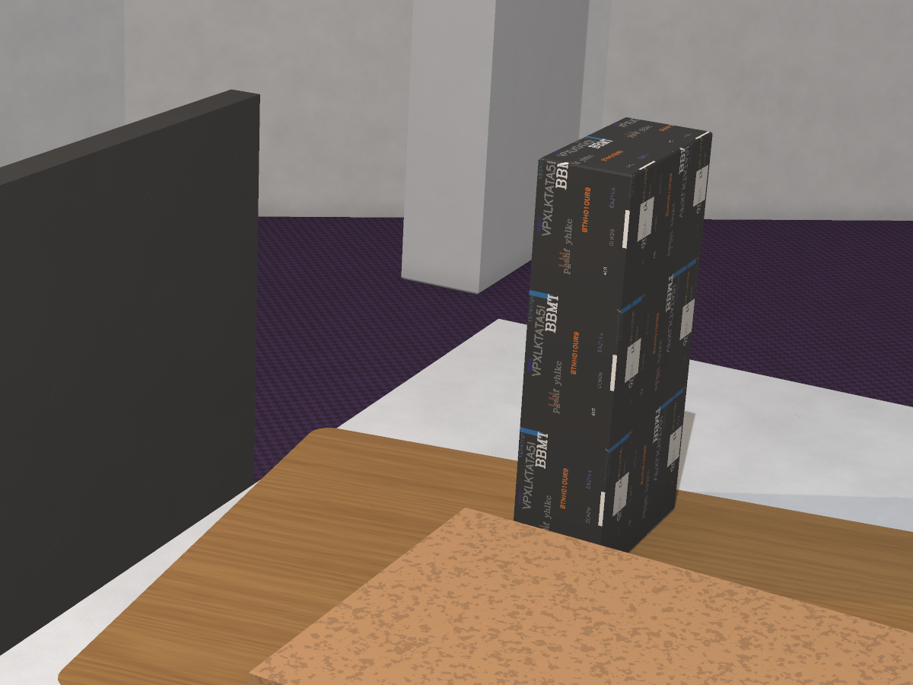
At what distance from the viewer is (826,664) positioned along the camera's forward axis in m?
0.633

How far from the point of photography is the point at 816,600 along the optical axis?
78.5 cm

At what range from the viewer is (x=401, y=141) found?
3.696 m

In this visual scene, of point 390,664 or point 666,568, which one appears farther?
point 666,568

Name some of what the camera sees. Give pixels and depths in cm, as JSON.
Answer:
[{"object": "box", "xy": [610, 330], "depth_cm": 75.1}]

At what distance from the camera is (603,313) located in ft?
2.460

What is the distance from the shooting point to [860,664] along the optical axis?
63.4cm

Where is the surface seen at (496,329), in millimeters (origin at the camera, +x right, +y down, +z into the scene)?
(22, -7, 1068)

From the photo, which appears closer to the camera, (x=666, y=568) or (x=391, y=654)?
(x=391, y=654)

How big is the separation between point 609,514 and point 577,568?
9.7cm

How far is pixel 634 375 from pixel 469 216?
2535 millimetres

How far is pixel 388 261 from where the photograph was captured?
3.489m

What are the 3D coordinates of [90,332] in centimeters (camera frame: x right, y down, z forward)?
(-19.5, -0.5, 101.6)

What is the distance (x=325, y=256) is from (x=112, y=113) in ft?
1.642

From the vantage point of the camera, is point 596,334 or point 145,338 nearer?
point 596,334

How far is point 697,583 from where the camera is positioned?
2.239 ft

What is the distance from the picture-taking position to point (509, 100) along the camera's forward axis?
10.791 ft

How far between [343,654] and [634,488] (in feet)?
0.716
